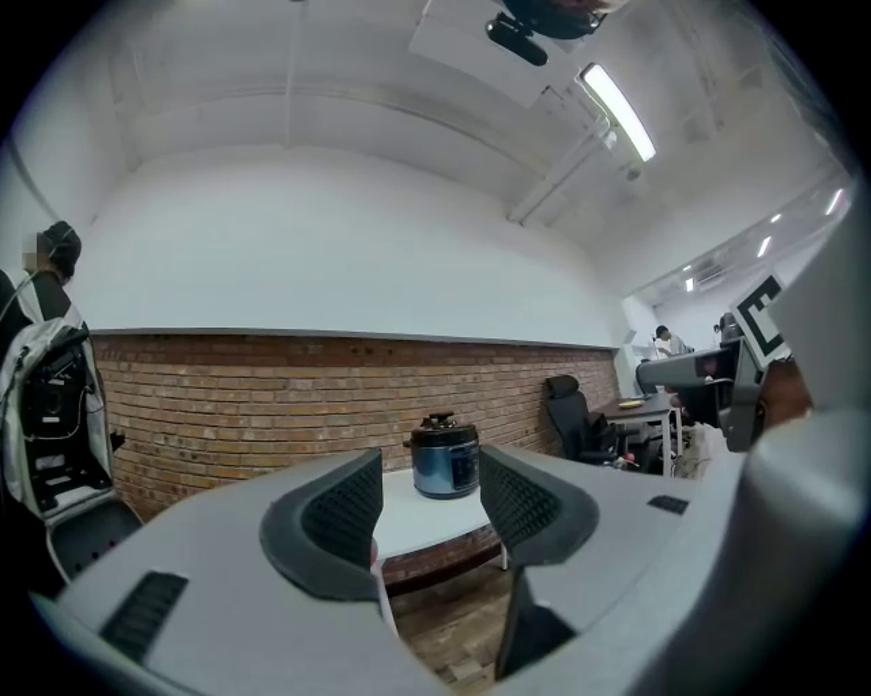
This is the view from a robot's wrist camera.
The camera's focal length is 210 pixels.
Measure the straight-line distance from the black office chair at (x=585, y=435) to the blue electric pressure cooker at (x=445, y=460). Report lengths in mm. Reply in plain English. A string stretched from the black office chair at (x=585, y=435) to the blue electric pressure cooker at (x=445, y=460) would measure 1227 millimeters.
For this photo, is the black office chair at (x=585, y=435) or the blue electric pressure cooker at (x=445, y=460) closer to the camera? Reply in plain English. Measured from the camera, the closer of the black office chair at (x=585, y=435) and the blue electric pressure cooker at (x=445, y=460) is the blue electric pressure cooker.
